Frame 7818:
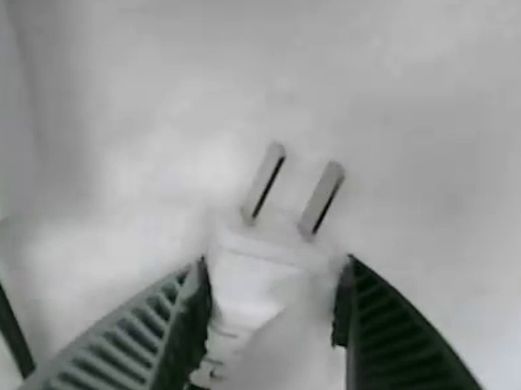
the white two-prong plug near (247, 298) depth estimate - 12 cm
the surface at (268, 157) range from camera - 12 cm
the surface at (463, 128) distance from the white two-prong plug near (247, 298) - 6 cm
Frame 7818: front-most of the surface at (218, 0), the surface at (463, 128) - the surface at (218, 0)
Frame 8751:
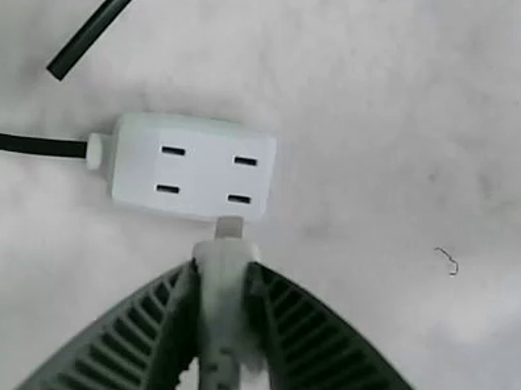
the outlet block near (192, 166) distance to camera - 18 cm
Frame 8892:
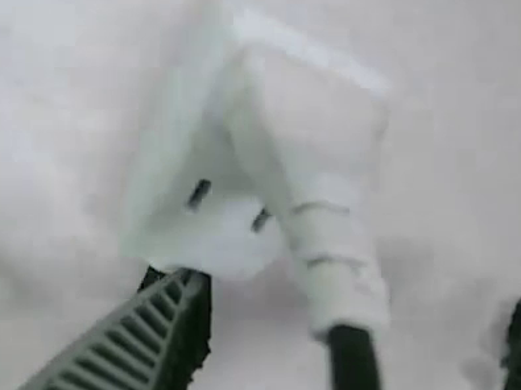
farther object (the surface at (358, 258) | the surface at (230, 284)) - the surface at (230, 284)
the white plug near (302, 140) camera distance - 9 cm
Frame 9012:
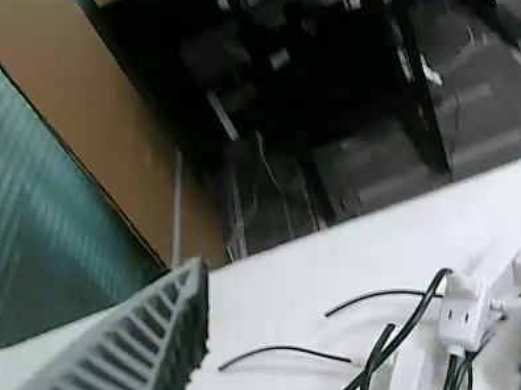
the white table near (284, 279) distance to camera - 57 cm
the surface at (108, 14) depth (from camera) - 167 cm
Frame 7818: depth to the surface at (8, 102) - 10 cm
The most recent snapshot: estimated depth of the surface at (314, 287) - 55 cm
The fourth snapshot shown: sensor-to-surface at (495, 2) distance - 207 cm
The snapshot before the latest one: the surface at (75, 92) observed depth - 11 cm
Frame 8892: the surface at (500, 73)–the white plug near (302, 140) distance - 5 cm
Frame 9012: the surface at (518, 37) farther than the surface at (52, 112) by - 79 cm
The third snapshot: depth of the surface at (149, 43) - 11 cm
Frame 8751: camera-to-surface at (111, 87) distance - 19 cm
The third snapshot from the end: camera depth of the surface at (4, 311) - 20 cm
